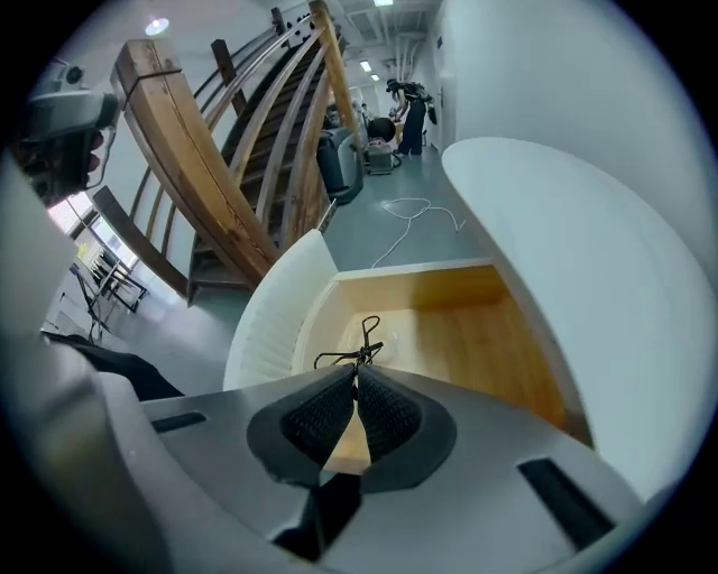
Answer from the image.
Of the spot at pixel [453, 317] and the spot at pixel [408, 149], which is a longer way from the camera?
spot at pixel [408, 149]
Tell me how far into the scene the pale wooden floor near [471, 338] sits, measured from the camera. Report lengths in millimeters.
241
Identify the one closer to the camera: the spot at pixel [433, 221] or the spot at pixel [300, 202].
spot at pixel [300, 202]
